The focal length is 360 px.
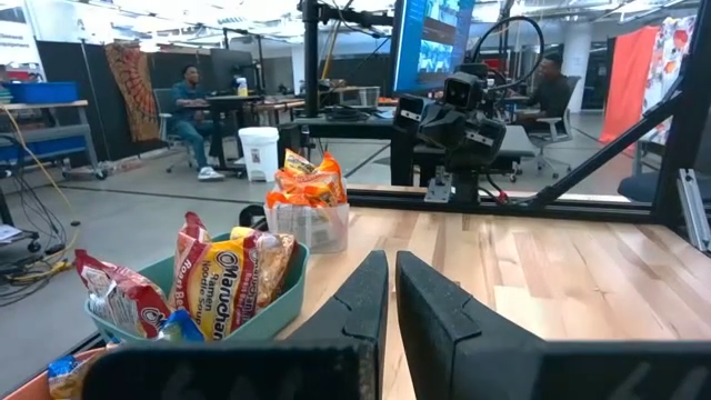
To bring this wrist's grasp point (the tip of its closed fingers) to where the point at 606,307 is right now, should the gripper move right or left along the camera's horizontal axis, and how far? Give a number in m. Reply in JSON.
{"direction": "right", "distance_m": 0.288}

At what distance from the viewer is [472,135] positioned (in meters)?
0.56

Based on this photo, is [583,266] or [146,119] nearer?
[583,266]

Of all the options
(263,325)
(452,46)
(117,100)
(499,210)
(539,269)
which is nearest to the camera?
(263,325)

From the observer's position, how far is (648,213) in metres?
0.66

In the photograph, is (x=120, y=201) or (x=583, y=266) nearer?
(x=583, y=266)

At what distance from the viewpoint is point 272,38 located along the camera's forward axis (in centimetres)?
486.0

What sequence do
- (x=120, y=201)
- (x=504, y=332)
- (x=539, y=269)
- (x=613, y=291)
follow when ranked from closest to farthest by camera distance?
(x=504, y=332), (x=613, y=291), (x=539, y=269), (x=120, y=201)

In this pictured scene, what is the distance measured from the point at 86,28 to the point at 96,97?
2.893ft

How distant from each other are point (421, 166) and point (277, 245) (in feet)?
2.63

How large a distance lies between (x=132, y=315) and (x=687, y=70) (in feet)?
2.74

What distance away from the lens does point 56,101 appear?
154.16 inches

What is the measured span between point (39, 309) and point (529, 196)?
8.115ft

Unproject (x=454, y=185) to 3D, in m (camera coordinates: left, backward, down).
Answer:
(-0.202, -0.756, -0.038)

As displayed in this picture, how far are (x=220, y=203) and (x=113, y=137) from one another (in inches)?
97.26

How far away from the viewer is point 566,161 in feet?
12.93

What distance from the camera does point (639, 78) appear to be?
14.514ft

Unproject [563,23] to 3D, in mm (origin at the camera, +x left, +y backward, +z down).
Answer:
(-2419, -4204, -2117)

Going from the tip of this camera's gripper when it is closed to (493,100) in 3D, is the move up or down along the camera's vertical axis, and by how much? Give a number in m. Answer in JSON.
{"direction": "up", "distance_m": 0.190}

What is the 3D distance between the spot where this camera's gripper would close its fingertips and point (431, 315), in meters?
0.04

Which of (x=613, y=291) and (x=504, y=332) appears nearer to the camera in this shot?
(x=504, y=332)

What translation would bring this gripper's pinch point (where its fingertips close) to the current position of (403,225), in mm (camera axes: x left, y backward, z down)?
(-78, -593, 23)

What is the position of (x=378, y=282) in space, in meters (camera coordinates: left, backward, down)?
(-0.004, -0.082, 0.018)

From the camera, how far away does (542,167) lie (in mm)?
3795

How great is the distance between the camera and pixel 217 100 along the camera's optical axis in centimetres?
415.3

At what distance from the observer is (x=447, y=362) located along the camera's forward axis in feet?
0.20

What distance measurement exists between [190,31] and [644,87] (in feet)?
19.54
